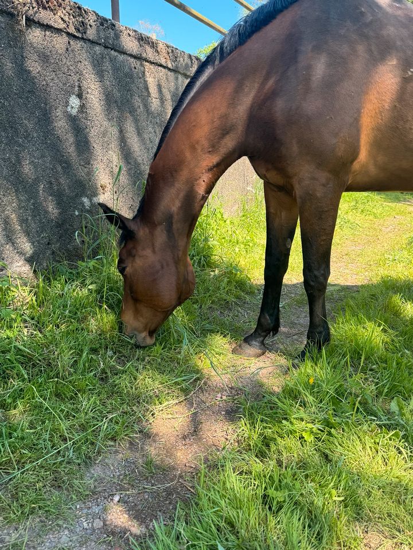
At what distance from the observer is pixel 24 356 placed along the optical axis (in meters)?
2.19

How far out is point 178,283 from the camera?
2.34 metres

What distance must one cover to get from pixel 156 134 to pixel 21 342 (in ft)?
7.93

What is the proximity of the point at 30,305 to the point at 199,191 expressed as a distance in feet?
4.17

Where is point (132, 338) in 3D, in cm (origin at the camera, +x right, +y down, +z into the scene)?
(-46, 40, 246)

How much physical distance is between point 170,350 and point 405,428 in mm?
1366

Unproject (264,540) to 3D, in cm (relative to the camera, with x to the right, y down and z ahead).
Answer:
(20, 91, 136)

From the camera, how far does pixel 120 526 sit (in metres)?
1.50

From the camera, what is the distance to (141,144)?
11.8 feet

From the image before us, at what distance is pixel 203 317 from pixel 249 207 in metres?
2.82

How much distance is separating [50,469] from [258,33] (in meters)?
2.47

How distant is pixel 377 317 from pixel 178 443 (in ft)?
5.67

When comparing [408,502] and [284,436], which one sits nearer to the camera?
[408,502]

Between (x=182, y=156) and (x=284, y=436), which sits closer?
(x=284, y=436)

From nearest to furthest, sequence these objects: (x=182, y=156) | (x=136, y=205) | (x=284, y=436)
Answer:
(x=284, y=436) → (x=182, y=156) → (x=136, y=205)

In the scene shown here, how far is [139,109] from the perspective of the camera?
354cm

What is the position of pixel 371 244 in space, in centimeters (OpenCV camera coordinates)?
(215, -39, 519)

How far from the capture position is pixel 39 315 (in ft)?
7.98

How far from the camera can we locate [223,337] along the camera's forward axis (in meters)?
2.85

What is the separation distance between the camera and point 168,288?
2303mm

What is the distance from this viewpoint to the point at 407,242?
4.99 metres

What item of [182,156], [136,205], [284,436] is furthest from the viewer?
[136,205]

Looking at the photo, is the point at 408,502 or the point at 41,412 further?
the point at 41,412
